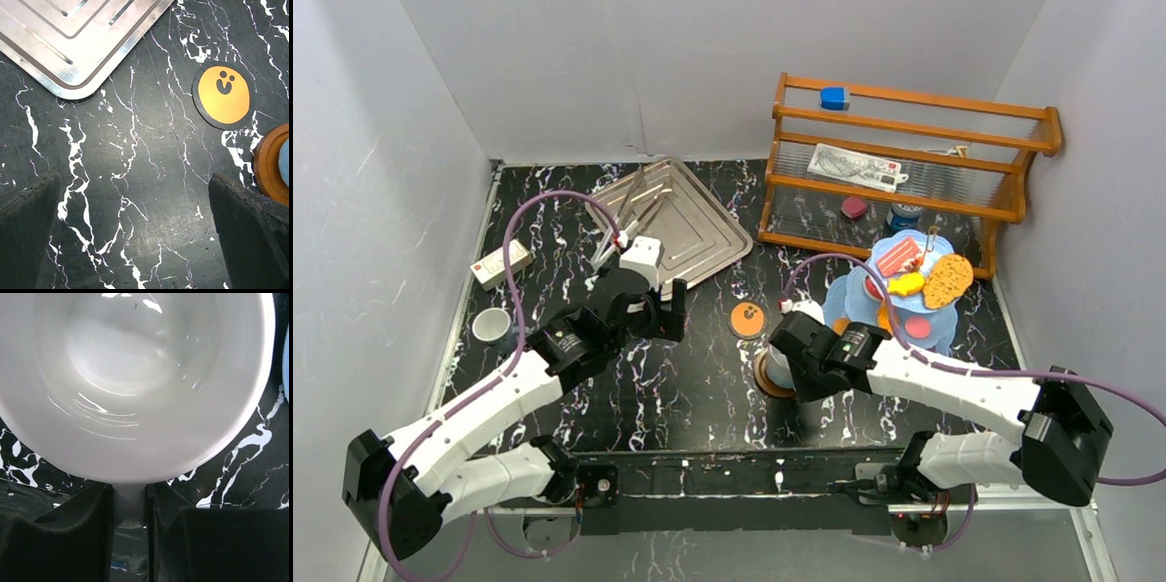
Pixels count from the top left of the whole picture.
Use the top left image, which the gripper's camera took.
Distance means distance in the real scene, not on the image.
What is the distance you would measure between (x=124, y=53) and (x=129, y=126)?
8.9 cm

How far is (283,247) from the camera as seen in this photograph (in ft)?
0.249

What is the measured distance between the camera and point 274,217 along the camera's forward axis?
84mm

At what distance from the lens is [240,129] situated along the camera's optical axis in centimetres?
33.1

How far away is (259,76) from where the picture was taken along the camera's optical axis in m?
0.343

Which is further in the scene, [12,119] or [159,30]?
[159,30]

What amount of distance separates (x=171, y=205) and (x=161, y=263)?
68 millimetres

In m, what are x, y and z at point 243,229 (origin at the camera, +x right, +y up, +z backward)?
(0.039, -0.033, -0.102)

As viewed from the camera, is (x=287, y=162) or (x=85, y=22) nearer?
(x=287, y=162)

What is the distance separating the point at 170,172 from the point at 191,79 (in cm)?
12.0

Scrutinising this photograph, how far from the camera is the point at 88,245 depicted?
293 mm

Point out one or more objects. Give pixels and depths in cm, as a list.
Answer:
- orange smiley disc (224, 88): 33.3 cm
- round brown saucer (271, 174): 31.3 cm

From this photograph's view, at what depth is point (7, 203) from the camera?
0.094m

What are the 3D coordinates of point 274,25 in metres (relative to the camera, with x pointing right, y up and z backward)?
(0.176, 0.161, -0.355)

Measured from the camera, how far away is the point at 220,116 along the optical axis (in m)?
0.328

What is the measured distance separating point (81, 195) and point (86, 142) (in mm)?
63

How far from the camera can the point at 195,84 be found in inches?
12.98
